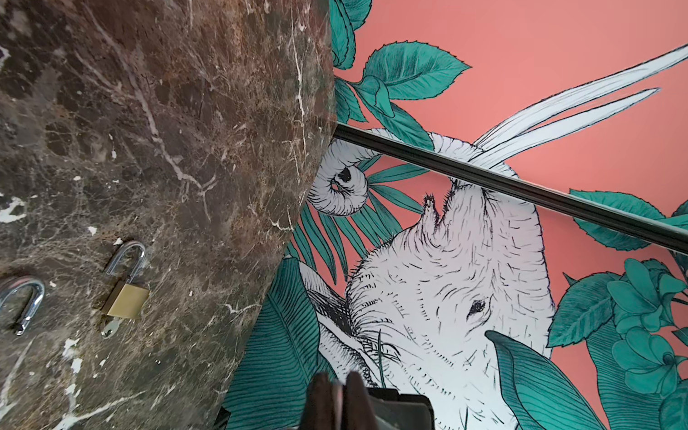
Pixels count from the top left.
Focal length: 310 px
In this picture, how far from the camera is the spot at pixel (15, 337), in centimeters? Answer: Its depth is about 19.2 centimeters.
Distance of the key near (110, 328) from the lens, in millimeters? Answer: It's 260 millimeters away.
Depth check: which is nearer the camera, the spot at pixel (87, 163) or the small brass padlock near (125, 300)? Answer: The spot at pixel (87, 163) is closest.
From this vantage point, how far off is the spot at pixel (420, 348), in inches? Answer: It's roughly 28.6 inches from the lens.
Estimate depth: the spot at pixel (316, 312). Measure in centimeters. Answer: I'd estimate 75.8 centimeters.
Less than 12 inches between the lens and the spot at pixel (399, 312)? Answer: no
